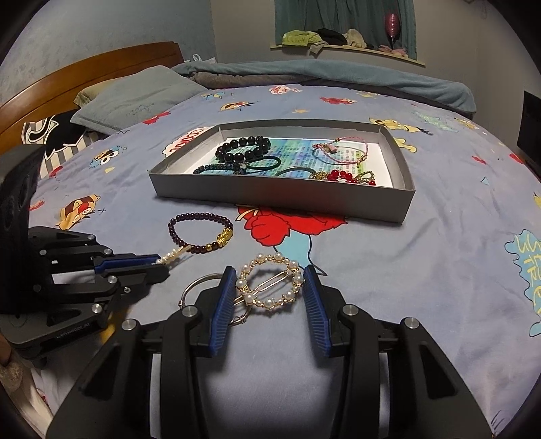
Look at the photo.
Question: Which is nearest the camera out of the surface at column 168, row 354 and the surface at column 333, row 361?
Answer: The surface at column 168, row 354

Question: Using depth, how far is the surface at column 339, row 80 from the surface at column 324, row 255?
Answer: Roughly 105.8 centimetres

Question: What depth does the camera see the surface at column 299, row 313 at?
Answer: Roughly 11.4 centimetres

Question: Let me know whether the surface at column 154, row 149 is farther from the camera than 20 centimetres. Reply YES or NO.
Answer: YES

Question: the surface at column 324, row 255 further from lens than the surface at column 339, row 80
Reply YES or NO.
Answer: NO

